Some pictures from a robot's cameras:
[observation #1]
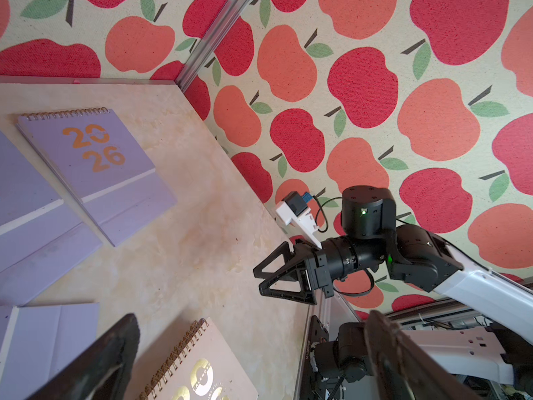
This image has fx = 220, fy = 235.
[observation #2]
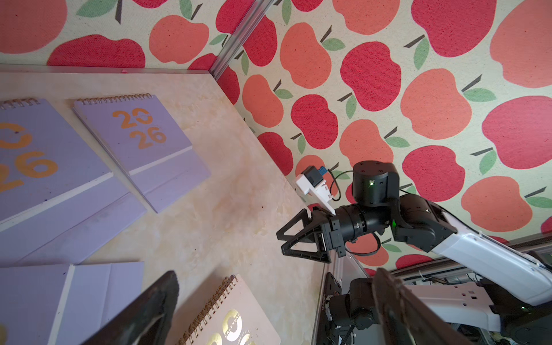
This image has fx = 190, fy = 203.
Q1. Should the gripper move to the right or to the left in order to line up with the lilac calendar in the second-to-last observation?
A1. Left

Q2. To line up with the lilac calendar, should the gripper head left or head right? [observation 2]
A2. Left

